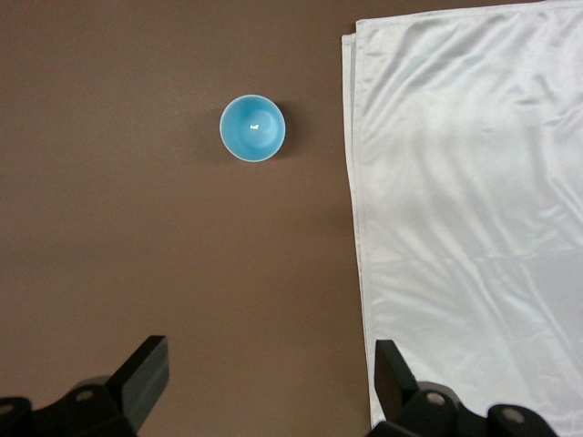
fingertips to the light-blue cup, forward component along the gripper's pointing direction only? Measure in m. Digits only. 0.341
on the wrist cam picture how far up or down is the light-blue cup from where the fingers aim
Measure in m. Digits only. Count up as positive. 0.165
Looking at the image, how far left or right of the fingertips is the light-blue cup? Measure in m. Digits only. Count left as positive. 0.049
